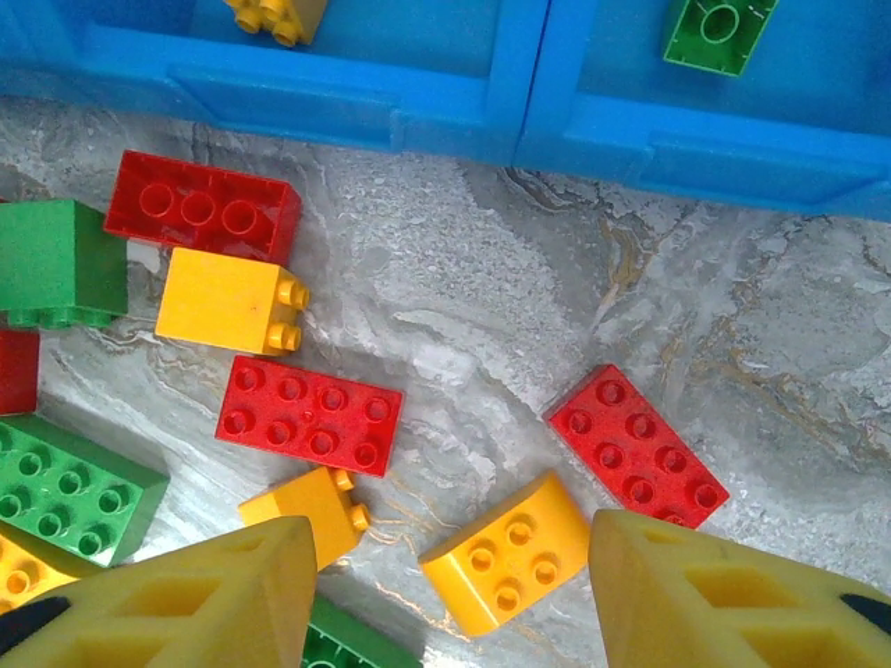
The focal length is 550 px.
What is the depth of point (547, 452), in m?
0.213
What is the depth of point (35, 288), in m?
0.188
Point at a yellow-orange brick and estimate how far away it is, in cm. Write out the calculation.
Location: (524, 549)
Edges: (444, 602), (579, 510)
Span in the image = √((579 - 444)² + (602 - 510)²) = 163 px
Physical span ≈ 5.9 cm
Distance = focal length × physical span / span in the image = 550 × 5.9 / 163 = 19.9 cm
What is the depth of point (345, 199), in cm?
22.2
